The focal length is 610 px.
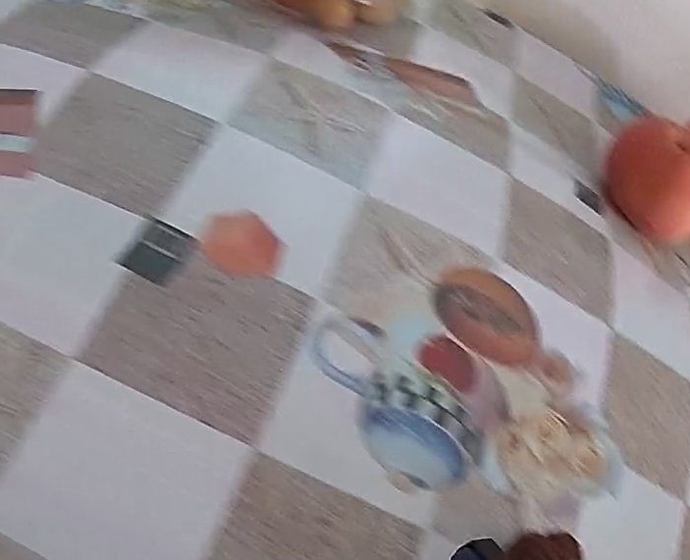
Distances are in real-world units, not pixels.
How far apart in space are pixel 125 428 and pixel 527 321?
165 millimetres

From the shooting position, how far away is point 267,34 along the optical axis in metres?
0.295

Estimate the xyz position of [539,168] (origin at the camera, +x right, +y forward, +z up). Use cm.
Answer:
(10.6, 31.1, 6.1)

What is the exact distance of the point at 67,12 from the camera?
263 mm

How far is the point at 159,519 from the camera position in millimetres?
158

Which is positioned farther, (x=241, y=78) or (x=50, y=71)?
(x=241, y=78)

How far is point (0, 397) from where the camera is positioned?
0.158 metres

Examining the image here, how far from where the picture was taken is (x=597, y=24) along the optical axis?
15.45 inches

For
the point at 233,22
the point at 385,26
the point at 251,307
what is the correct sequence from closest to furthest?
the point at 251,307, the point at 233,22, the point at 385,26

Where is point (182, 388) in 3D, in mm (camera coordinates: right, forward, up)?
(-51, 182, -34)

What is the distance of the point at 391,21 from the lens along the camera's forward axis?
0.350m

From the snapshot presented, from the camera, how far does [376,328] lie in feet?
0.716

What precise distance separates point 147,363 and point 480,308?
0.132 m

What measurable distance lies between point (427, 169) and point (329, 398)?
125 mm

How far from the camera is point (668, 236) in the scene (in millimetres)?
310

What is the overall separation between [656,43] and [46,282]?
0.433 metres

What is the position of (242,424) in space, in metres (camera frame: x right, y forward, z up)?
(-0.031, 0.183, -0.045)

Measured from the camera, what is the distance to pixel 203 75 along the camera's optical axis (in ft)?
0.851

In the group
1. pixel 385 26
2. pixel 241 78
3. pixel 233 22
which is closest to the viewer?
pixel 241 78

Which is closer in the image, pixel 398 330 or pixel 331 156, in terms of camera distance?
pixel 398 330

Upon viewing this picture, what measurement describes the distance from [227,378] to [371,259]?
7.7 cm

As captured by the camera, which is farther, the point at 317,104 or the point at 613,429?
the point at 317,104

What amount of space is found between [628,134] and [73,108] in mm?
284
